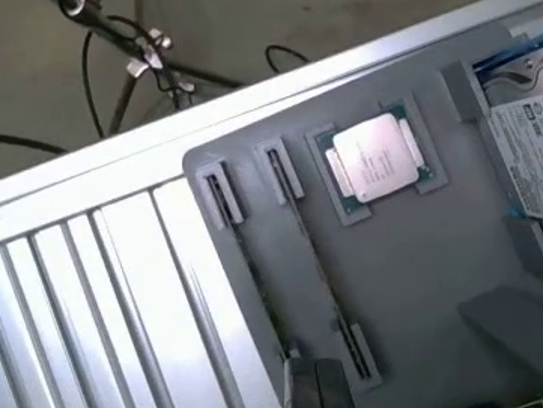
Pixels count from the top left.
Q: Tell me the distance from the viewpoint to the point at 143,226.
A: 35.9 centimeters
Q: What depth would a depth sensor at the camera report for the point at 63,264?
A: 36.0 centimeters
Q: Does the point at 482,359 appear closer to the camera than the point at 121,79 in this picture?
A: yes
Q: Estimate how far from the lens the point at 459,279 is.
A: 34.9 centimeters
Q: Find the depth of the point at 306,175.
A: 34.2 centimeters
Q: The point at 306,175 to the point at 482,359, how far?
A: 14.7 centimeters
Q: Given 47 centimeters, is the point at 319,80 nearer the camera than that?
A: yes
